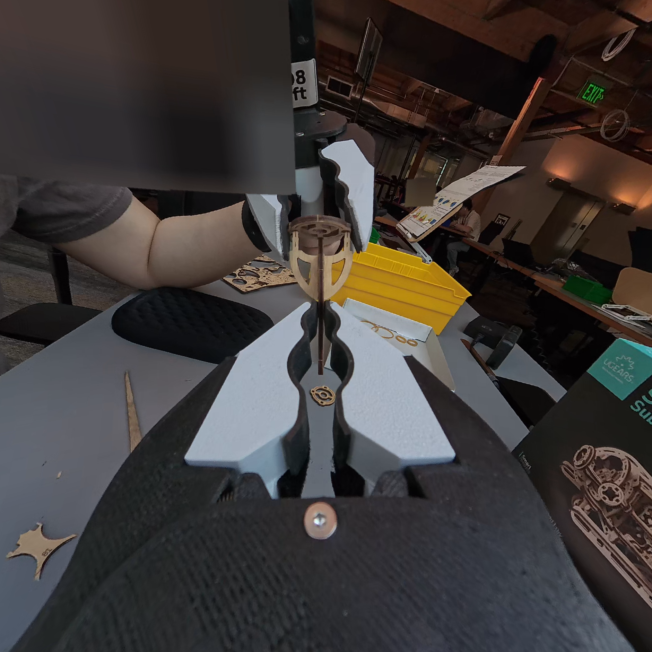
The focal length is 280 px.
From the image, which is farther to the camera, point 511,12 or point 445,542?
point 511,12

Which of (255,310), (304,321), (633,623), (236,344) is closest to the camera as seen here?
(304,321)

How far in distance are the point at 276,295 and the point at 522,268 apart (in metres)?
2.286

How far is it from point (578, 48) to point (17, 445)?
6.164 m

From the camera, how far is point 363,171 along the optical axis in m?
0.162

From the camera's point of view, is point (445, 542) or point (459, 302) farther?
point (459, 302)

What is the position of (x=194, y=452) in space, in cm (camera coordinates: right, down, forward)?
(-3.1, 3.0, 6.5)

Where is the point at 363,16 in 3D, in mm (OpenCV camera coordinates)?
(511, -4250, 3838)

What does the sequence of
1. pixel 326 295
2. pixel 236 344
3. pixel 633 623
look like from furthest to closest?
pixel 236 344 > pixel 633 623 > pixel 326 295

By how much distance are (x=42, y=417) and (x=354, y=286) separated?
427 mm

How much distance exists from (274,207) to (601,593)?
357 millimetres

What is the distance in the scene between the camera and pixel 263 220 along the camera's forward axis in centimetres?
14.7

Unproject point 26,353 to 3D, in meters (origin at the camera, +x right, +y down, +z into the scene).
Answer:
(-1.196, 0.108, 1.111)

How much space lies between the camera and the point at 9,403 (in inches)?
8.65

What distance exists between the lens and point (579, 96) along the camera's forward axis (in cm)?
403.1

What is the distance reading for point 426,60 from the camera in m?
3.970

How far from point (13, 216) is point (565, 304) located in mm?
2615

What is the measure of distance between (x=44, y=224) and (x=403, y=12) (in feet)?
18.021

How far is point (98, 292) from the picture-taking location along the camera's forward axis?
5.192 feet

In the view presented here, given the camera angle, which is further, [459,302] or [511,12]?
[511,12]

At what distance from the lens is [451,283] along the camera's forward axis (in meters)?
0.584

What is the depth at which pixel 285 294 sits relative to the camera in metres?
0.535

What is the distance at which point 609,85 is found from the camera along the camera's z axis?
13.199 feet
